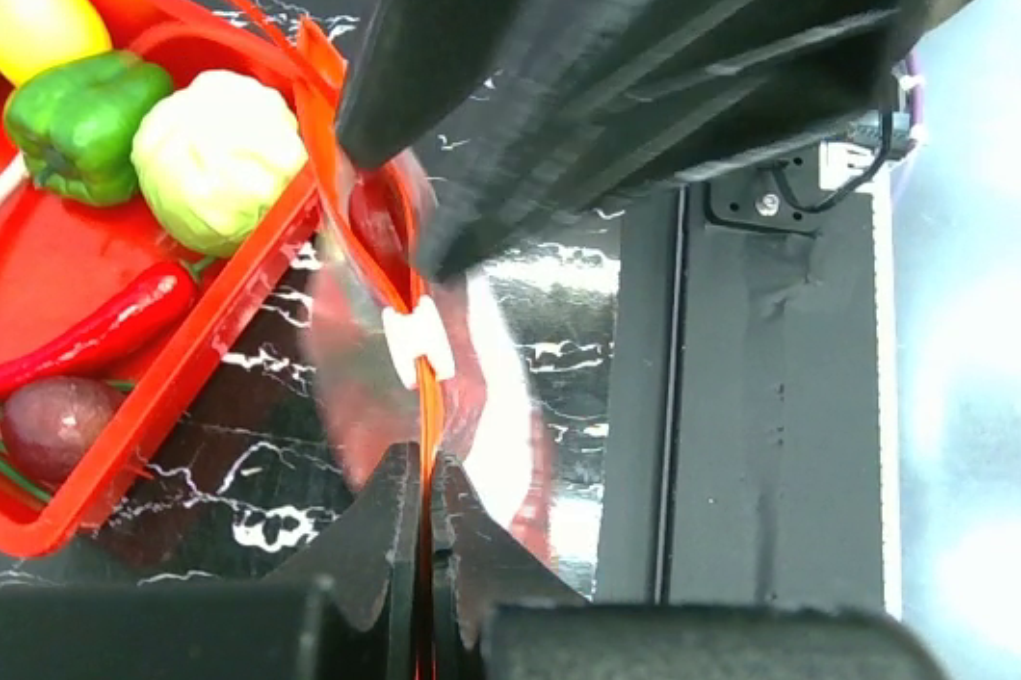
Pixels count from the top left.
Input: Sweeping your eyes across from the left edge, would the green pepper at (74, 118) be seen after or before the midpoint?
(A) after
(B) before
Output: B
Input: Nudging the red chili at (162, 291) so it sits nearer the image's vertical centre line means moving it which way, left or right?
(A) right
(B) left
Output: A
Input: If y counts upward from the bottom of the image, does max(y of the red chili at (162, 291), y of the green pepper at (74, 118)) equal the y of the red chili at (162, 291)?
(A) no
(B) yes
Output: A
